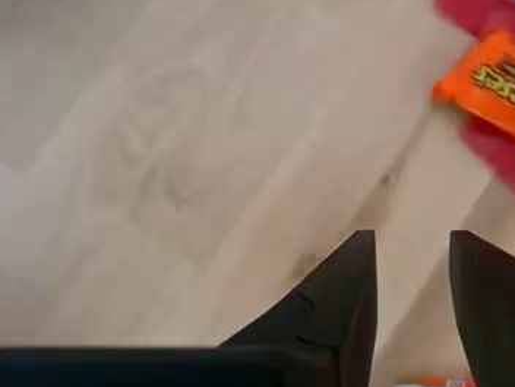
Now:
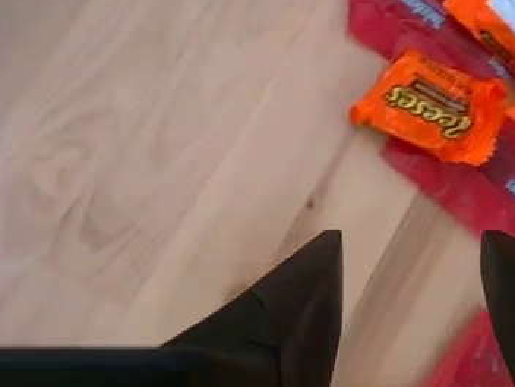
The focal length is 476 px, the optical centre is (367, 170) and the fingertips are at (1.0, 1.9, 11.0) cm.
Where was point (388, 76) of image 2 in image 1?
[475, 55]
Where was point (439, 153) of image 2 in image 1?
out of view
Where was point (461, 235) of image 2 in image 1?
out of view
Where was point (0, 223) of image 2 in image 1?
[90, 176]
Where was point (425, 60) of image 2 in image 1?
out of view
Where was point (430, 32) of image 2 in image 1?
out of view
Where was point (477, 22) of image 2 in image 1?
out of view
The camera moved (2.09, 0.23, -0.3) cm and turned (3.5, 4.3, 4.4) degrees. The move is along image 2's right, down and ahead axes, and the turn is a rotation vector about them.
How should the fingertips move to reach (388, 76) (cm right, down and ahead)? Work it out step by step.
Same point in image 1: (475, 55)
Lens distortion: small
With the camera's turn undone = (475, 55) rotated by (-3.5, -4.3, -4.4) degrees = (429, 80)
Disparity in x = 429 − 388 = 41 px
Pixels from centre = 429 − 367 = 62 px
Depth = (focal length × move right − pixels from centre × move ahead) / disparity = (476 × 2.09 − 62 × (-0.3)) / 41 = (994.84 − (-18.6)) / 41 = 1013.44 / 41 = 24.7 cm
Right of the camera = (x − centre x) × depth / focal length = (388 − 367) × 24.7 / 476 = 1.1 cm
Down from the camera = (y − centre y) × depth / focal length = (76 − 170) × 24.7 / 476 = -4.9 cm
Offset = (right, down, depth) − fingertips = (1.1, -4.9, 24.7) − (1.0, 1.9, 11.0) = (0.1, -6.8, 13.7) cm
Between the fingers? no
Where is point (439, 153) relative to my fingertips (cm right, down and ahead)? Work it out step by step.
Same point in image 1: out of view, so can't triangulate
Estimated depth ≈ 23.0 cm
Right of the camera = (x − centre x) × depth / focal length = (439 − 367) × 23.0 / 476 = 3.5 cm
Down from the camera = (y − centre y) × depth / focal length = (153 − 170) × 23.0 / 476 = -0.8 cm
Offset = (right, down, depth) − fingertips = (3.5, -0.8, 23.0) − (1.0, 1.9, 11.0) = (2.5, -2.7, 12.0) cm
Between the fingers? no
